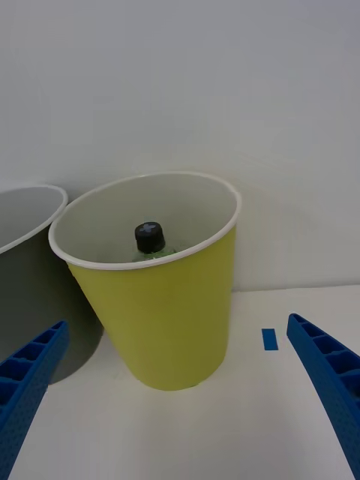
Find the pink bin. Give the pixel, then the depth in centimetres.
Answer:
I don't see any pink bin in this image.
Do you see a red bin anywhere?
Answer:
No.
How far away from the viewer does the PET bottle sit, in centimetres?
Answer:
About 30.1 cm from the camera.
